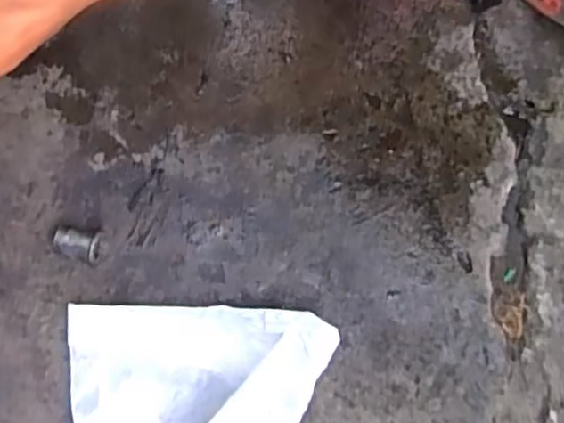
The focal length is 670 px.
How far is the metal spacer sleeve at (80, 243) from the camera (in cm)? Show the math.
Edge pixels: (51, 240), (101, 250)
Actual size ≈ 3.5 cm
Size in the image = √((101 − 51)² + (250 − 240)²) = 51 px
Distance from the camera = focal length × actual size / size in the image = 670 × 3.5 / 51 = 46.0 cm
